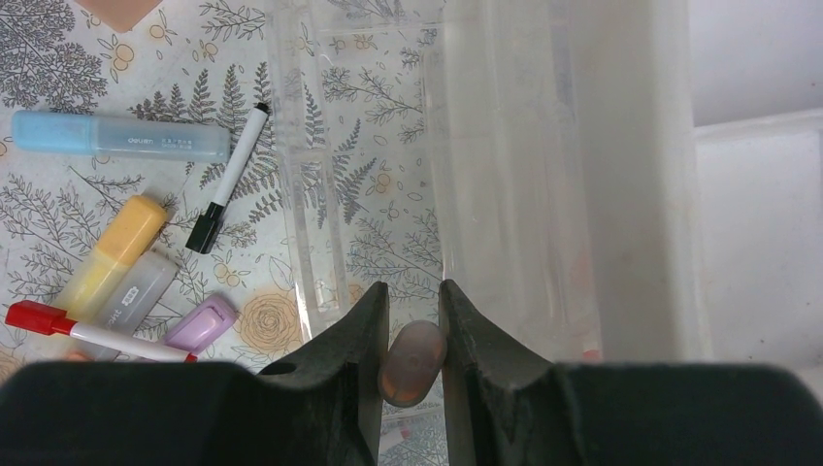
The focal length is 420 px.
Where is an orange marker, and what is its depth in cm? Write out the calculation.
Pixel: (413, 364)
Edges: (388, 351), (437, 376)
Size in the image = sqrt((437 - 388)**2 + (376 - 351)**2) = 55 px
True size ~ 1.5 cm
Distance from the camera = focal length * true size / size in the image = 420 * 1.5 / 55 = 11.5 cm
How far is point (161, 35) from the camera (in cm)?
26.6
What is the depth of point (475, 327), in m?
0.10
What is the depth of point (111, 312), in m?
0.26
